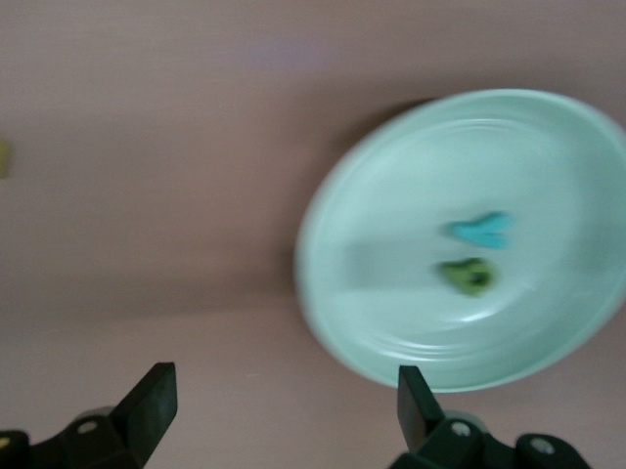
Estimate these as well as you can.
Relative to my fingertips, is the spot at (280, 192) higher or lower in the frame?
Higher.
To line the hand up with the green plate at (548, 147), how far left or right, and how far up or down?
14.1 centimetres to the right, 10.3 centimetres up.
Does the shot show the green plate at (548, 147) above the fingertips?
Yes.
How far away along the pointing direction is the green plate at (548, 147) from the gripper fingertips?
5.5 centimetres.
